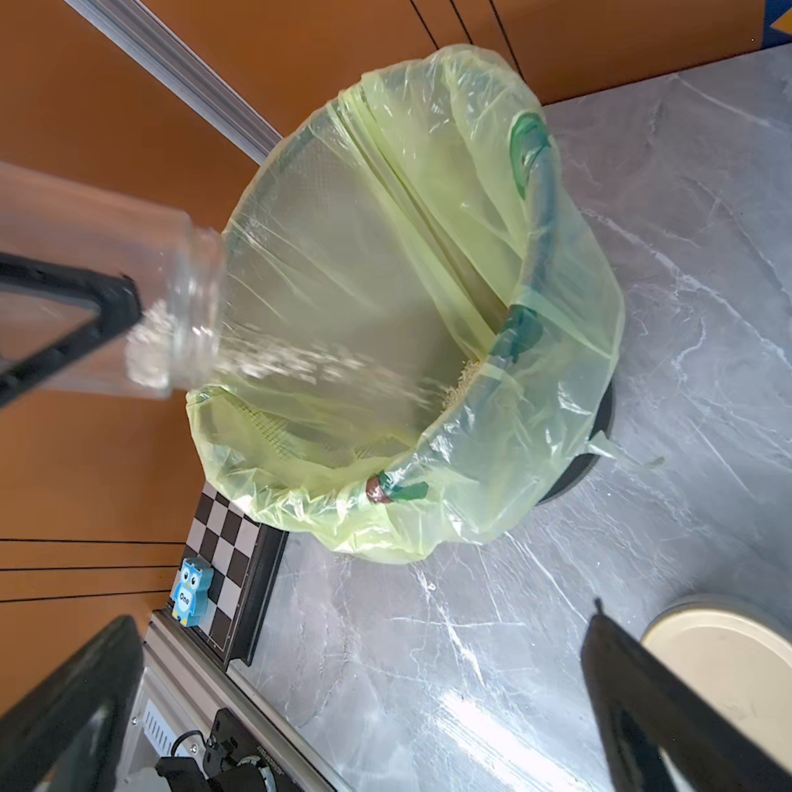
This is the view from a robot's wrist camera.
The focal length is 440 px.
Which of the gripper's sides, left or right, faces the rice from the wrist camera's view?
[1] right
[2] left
2
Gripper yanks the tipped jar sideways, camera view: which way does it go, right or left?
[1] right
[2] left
1
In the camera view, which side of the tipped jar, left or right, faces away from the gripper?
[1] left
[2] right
1
